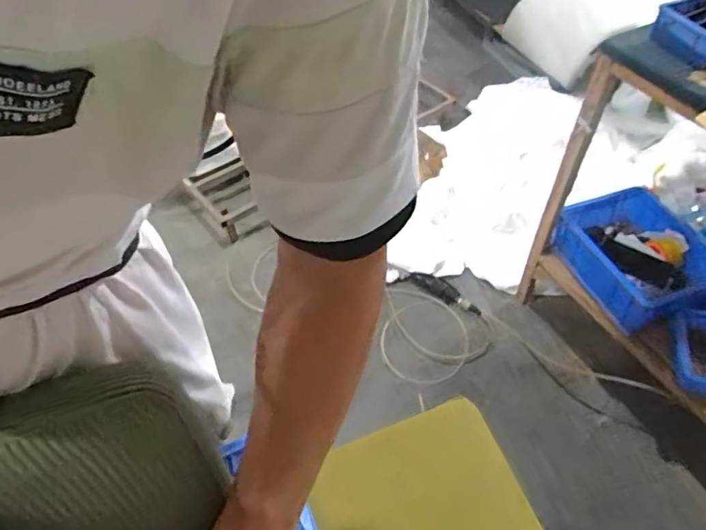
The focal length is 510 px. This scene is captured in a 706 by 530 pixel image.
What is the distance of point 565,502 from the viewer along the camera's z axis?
1.205 meters

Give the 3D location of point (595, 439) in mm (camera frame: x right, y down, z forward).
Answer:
(617, 442, 1249)

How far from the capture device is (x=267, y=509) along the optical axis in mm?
343

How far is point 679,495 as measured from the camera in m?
1.137

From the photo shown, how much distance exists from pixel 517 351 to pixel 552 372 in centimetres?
11.4

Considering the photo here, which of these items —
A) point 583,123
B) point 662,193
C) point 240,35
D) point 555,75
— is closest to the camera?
point 240,35

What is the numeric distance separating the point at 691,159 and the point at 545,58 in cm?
87.0

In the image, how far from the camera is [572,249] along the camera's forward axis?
126.3cm

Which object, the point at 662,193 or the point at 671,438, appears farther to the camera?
the point at 662,193

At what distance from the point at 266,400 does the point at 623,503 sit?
112.4 centimetres

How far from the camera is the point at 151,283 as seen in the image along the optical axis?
403 millimetres

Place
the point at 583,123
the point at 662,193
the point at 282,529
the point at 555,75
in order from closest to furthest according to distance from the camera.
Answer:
the point at 282,529, the point at 583,123, the point at 662,193, the point at 555,75

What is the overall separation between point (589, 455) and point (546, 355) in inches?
11.70

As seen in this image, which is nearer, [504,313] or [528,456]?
[528,456]

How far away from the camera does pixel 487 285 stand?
5.226ft

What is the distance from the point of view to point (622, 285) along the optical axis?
114.5 cm

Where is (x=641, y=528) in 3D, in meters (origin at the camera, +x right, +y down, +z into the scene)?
(0.631, 0.577, 1.067)

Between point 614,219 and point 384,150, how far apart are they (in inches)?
52.91

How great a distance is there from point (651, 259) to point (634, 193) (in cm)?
28.8

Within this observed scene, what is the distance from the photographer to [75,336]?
33.8cm

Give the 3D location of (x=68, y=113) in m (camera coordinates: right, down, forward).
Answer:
(-0.100, -0.054, 0.188)

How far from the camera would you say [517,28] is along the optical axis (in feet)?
8.022

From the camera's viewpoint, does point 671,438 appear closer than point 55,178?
No
